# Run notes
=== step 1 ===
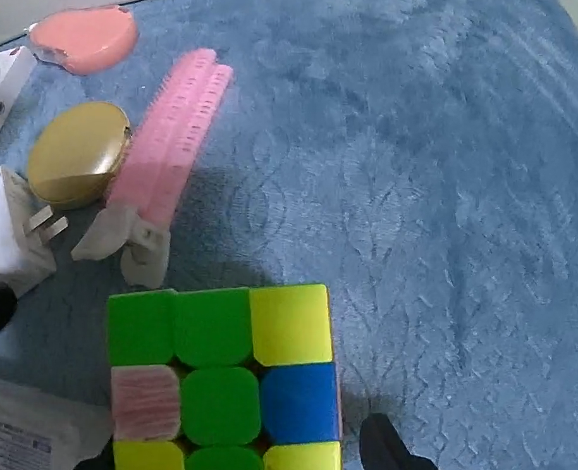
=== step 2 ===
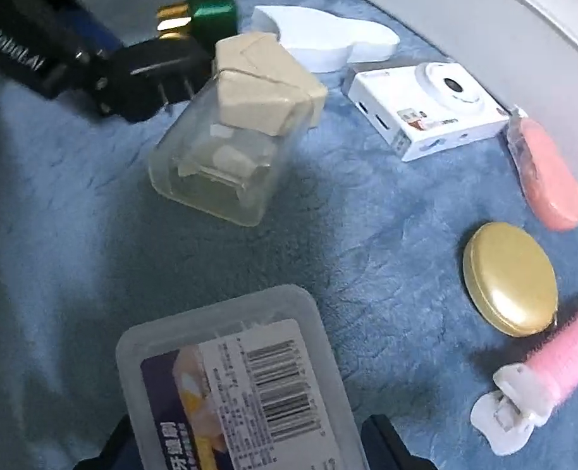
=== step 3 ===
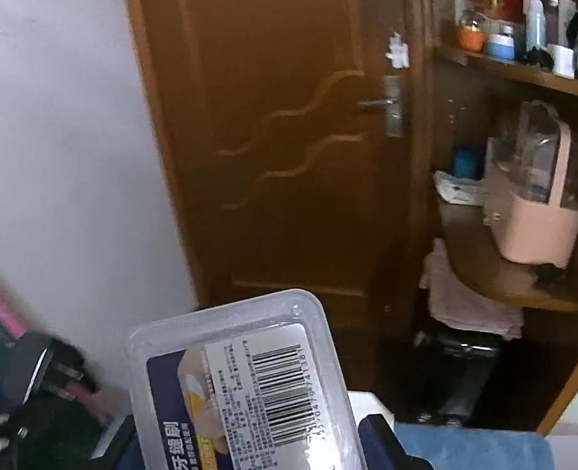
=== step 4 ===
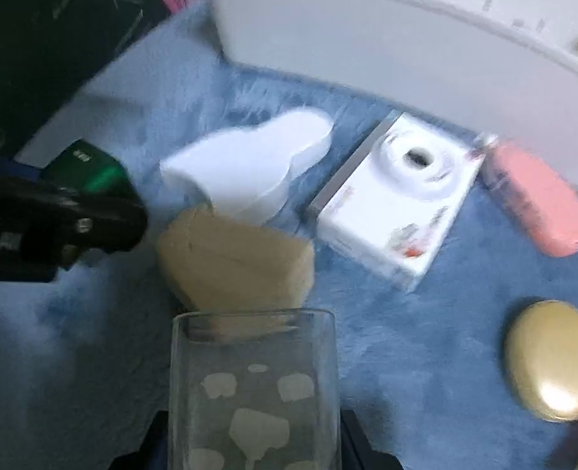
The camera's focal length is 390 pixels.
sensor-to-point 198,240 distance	15 centimetres
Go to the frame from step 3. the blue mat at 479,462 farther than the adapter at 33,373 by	23 centimetres
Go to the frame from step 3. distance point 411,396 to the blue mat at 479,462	82 centimetres
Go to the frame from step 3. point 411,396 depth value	118 centimetres
